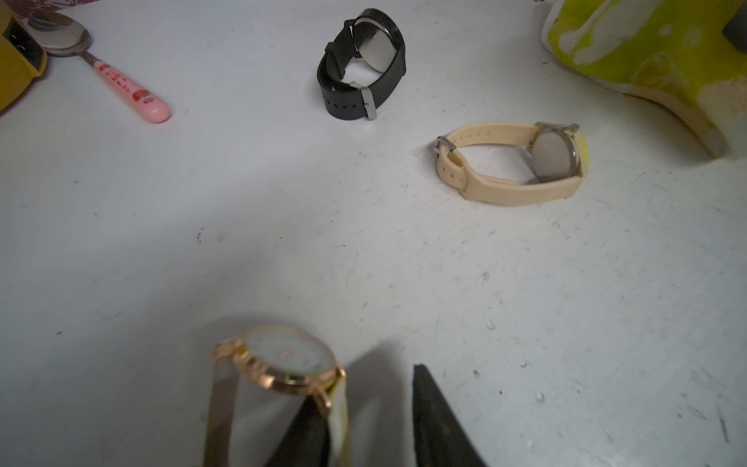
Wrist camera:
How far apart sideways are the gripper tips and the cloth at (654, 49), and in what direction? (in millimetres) right: 180 millimeters
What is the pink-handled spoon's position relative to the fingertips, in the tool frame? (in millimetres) left: 248 millimeters; up: 123 millimeters; forward: 189 millimeters
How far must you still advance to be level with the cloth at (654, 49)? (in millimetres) 133 millimeters
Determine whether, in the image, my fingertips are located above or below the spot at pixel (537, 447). above
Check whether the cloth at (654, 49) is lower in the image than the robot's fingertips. no
